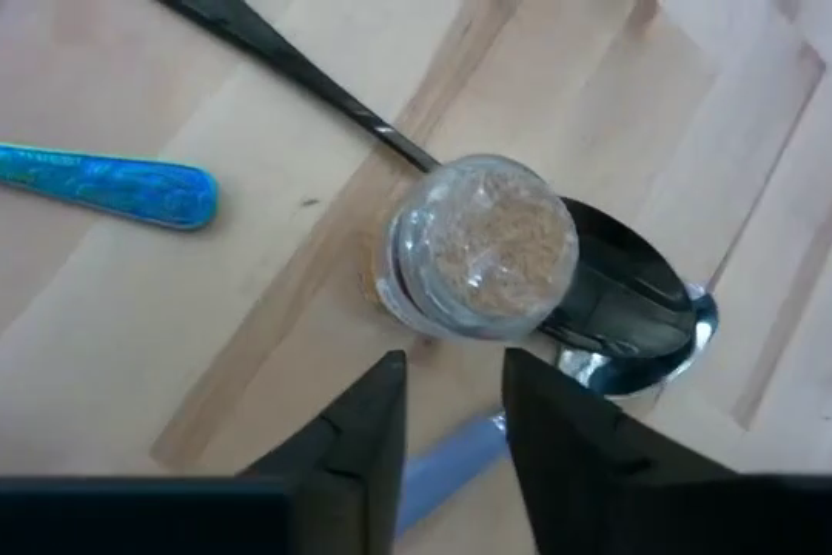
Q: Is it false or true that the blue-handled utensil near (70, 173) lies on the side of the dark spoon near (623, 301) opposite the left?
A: False.
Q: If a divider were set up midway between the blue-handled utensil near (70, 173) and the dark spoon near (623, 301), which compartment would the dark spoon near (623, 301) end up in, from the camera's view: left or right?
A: Right.
